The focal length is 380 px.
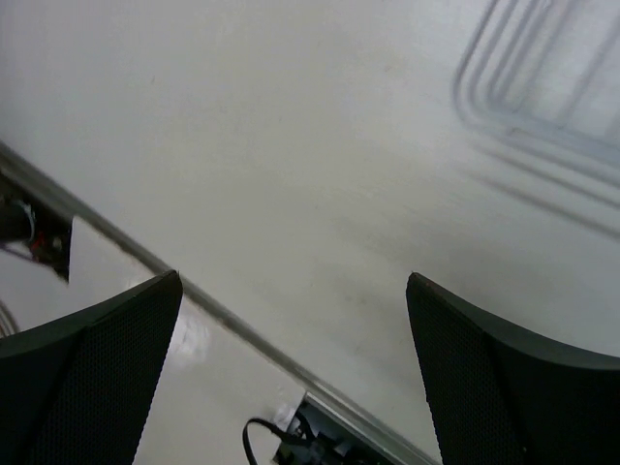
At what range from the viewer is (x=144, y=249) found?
0.49m

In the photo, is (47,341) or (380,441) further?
(380,441)

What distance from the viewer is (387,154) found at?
0.32 metres

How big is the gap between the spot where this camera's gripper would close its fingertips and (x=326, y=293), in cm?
22.8

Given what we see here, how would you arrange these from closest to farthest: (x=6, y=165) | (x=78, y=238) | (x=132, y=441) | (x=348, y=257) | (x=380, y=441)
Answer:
(x=132, y=441)
(x=348, y=257)
(x=380, y=441)
(x=78, y=238)
(x=6, y=165)

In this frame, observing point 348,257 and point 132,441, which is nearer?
point 132,441

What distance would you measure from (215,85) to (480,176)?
267 millimetres

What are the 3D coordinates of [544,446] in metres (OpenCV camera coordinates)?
(0.041, 0.037, 0.066)

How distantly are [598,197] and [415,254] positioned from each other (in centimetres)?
13.3

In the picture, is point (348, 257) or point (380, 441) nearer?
point (348, 257)

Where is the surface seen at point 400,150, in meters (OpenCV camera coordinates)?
(0.074, -0.072, 0.310)

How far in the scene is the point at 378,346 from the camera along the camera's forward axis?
360mm

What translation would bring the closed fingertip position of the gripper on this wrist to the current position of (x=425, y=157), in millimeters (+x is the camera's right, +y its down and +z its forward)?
(98, -81, 153)

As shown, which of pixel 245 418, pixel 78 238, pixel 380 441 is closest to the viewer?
pixel 380 441

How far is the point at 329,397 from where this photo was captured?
0.40 m

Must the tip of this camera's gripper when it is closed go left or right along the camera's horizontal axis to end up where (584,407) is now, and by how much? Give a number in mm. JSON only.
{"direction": "right", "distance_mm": 46}

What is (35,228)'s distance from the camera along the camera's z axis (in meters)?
0.57

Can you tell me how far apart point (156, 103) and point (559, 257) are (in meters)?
0.42

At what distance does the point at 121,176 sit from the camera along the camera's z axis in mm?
479

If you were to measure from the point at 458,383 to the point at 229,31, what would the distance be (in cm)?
37.2

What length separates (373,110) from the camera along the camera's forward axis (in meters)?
0.31

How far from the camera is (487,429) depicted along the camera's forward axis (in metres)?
0.08

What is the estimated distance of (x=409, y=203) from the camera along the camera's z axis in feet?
1.04

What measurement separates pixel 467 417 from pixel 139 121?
46.1cm

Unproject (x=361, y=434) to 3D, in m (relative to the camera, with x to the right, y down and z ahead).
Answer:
(0.054, 0.204, 0.392)

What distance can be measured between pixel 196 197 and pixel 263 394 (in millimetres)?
240

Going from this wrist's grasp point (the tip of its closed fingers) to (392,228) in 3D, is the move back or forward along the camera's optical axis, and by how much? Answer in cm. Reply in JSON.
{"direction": "forward", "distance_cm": 17.8}
